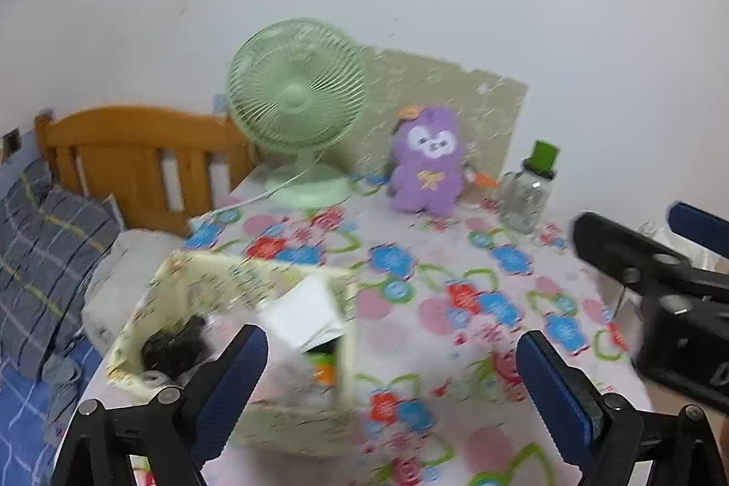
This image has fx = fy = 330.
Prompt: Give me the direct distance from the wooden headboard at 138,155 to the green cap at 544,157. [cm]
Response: approx. 100.2 cm

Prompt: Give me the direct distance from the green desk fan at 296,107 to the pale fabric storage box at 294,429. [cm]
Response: approx. 41.0 cm

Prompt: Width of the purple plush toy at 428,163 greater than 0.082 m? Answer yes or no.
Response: yes

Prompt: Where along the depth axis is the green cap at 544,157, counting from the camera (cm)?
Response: approx. 56.7 cm

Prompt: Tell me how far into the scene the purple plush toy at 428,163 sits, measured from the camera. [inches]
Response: approx. 23.7 in

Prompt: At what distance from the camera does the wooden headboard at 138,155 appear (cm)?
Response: approx. 67.9 cm

